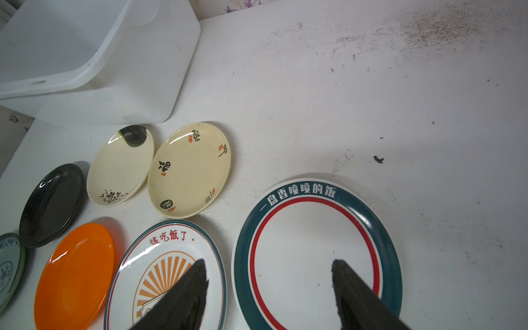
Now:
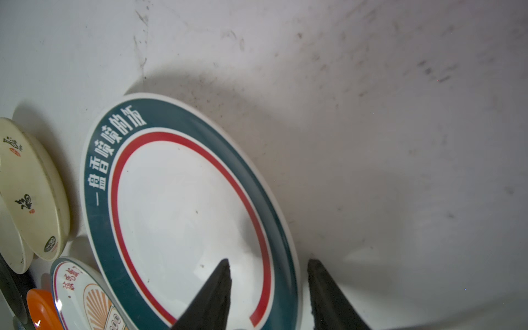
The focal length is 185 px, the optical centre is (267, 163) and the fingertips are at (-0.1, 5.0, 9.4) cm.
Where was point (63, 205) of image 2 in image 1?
[218, 192]
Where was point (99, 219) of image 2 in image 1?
[254, 218]
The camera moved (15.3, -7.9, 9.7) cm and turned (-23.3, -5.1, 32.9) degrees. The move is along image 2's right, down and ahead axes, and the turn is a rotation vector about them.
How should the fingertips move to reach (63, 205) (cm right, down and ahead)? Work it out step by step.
In image 1: (218, 192)
Lens distortion: small
Without the rotation = (218, 192) rotated by (23.3, 5.1, -32.9) degrees = (237, 137)
Parallax in x = 237 - 63 = 174 px
Pixels from centre = 237 - 267 = -30 px
Depth = (focal length * move right - pixels from centre * move ahead) / parallax = (185 * 15.3 - (-30) * 9.7) / 174 = (2830.5 - (-291)) / 174 = 3121.5 / 174 = 17.9 cm
Right of the camera ~ -19.8 cm
Down from the camera ~ 3.8 cm
Offset = (right, down, depth) - fingertips = (-19.8, 3.8, 17.9) - (-0.1, 5.0, 9.4) = (-19.7, -1.2, 8.5) cm
If I closed now, would that point be between the fingertips? no
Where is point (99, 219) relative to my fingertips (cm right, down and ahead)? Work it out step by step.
In image 1: (254, 218)
Lens distortion: small
Without the rotation = (254, 218) rotated by (23.3, 5.1, -32.9) degrees = (280, 139)
Parallax in x = 280 - 99 = 181 px
Pixels from centre = 280 - 267 = 13 px
Depth = (focal length * move right - pixels from centre * move ahead) / parallax = (185 * 15.3 - 13 * 9.7) / 181 = (2830.5 - 126.1) / 181 = 2704.4 / 181 = 14.9 cm
Right of the camera ~ -13.6 cm
Down from the camera ~ 4.2 cm
Offset = (right, down, depth) - fingertips = (-13.6, 4.2, 14.9) - (-0.1, 5.0, 9.4) = (-13.5, -0.8, 5.5) cm
If I closed now, would that point be between the fingertips? no
